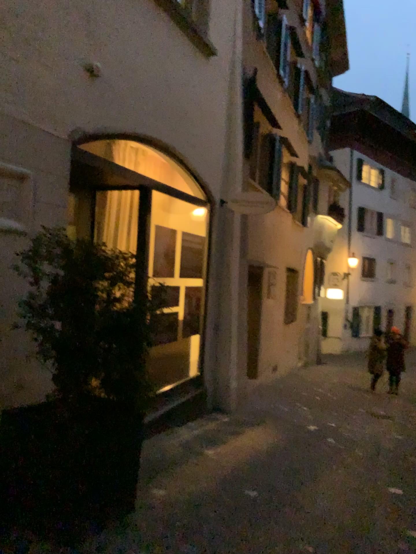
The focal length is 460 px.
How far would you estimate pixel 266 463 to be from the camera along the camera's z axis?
4031 millimetres

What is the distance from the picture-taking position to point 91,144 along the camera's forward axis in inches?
136

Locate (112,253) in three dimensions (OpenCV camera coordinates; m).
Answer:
(-0.57, -0.11, 2.78)

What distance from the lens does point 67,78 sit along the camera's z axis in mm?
3137

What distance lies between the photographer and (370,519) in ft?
10.4

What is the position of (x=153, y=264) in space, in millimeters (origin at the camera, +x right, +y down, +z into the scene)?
(-540, -70, 4684)

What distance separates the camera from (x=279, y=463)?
4094 millimetres

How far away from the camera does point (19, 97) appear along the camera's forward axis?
9.08ft

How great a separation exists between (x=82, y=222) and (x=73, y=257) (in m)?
2.05

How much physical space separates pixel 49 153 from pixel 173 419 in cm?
311

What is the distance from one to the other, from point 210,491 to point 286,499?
55cm

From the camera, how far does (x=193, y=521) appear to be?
9.12 ft

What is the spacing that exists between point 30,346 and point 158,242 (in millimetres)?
2042

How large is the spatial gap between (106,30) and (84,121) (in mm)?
786

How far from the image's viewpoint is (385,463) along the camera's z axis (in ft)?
15.0

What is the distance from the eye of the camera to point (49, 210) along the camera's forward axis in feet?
10.0

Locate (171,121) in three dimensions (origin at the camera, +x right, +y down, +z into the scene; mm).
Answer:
(-354, -1476, 4551)
